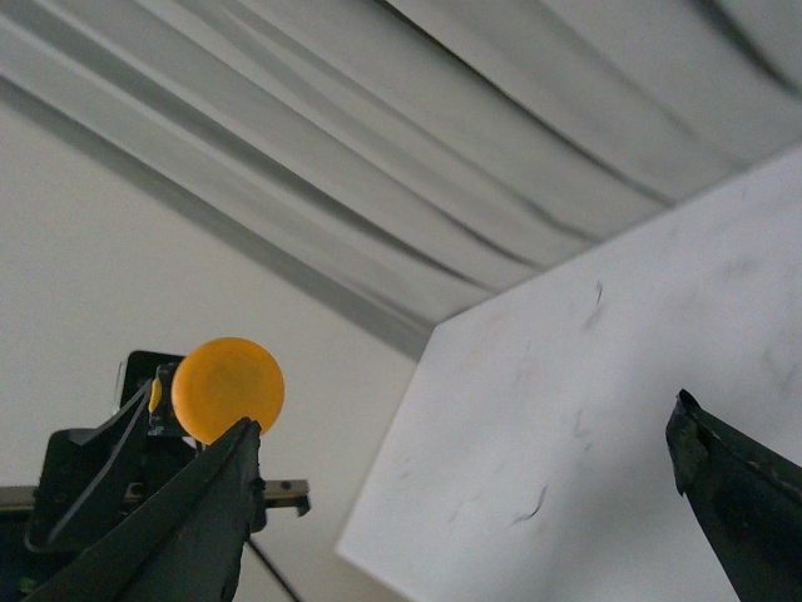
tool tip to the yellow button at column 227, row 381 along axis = 7.5 centimetres
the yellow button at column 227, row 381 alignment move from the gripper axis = Left: 7.5 centimetres and down: 5.1 centimetres
